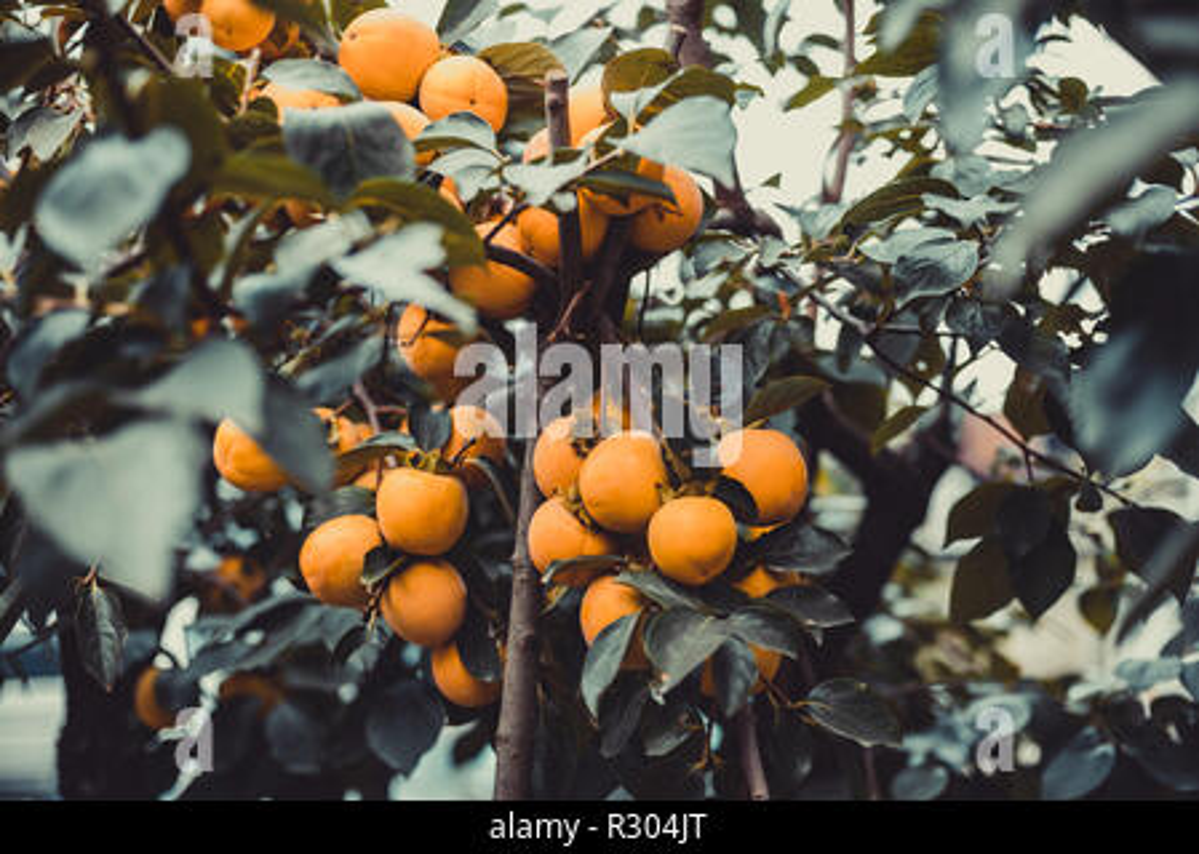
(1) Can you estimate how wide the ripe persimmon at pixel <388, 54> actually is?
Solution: about 0.070 metres
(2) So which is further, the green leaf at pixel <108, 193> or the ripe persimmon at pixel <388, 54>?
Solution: the ripe persimmon
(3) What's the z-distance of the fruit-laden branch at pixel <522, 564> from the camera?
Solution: about 1.086 metres
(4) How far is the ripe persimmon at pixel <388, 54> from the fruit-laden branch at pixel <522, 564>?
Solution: about 0.381 metres
